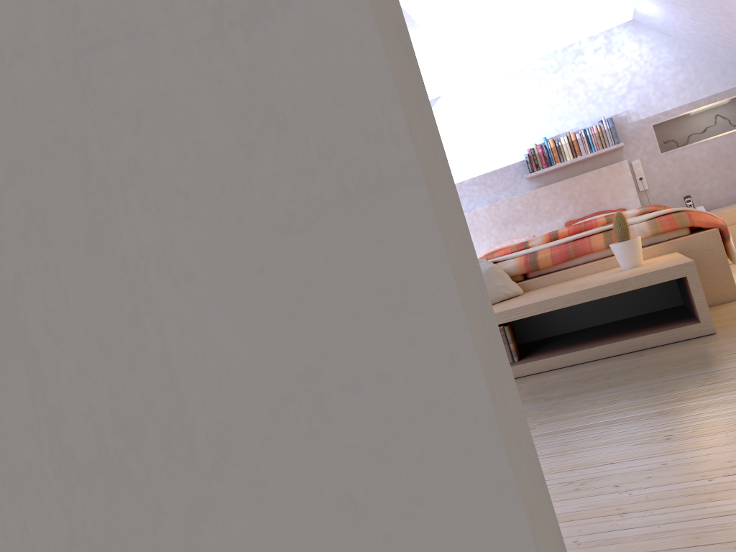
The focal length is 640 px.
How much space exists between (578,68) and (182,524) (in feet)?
19.5

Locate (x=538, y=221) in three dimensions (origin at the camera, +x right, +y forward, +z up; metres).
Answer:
(1.66, 6.19, 0.53)

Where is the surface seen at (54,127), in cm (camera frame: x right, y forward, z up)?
(-55, 111, 26)

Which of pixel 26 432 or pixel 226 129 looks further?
pixel 26 432

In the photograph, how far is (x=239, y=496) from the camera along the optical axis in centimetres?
105

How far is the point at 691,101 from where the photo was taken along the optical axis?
18.8 ft

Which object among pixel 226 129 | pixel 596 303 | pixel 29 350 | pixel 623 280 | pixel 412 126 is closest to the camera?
pixel 412 126

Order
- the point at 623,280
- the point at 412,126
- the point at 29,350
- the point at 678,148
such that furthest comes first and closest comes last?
1. the point at 678,148
2. the point at 623,280
3. the point at 29,350
4. the point at 412,126

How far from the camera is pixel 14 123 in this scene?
3.73 ft

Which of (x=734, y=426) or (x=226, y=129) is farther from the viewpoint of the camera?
(x=734, y=426)

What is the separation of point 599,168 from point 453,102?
5.21 feet

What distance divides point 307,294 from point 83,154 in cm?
48

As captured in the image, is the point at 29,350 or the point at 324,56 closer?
the point at 324,56

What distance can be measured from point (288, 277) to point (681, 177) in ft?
18.9

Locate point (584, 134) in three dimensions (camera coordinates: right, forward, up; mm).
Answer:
(2000, 5882, 1303)

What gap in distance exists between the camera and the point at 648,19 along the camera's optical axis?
562cm

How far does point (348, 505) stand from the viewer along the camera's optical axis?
0.98 metres

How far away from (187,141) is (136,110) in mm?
112

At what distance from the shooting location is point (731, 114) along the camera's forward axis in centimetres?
591

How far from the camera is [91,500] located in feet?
3.79

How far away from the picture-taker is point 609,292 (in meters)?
2.67

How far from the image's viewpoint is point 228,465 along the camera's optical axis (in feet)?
3.44

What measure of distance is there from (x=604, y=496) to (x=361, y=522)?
69cm
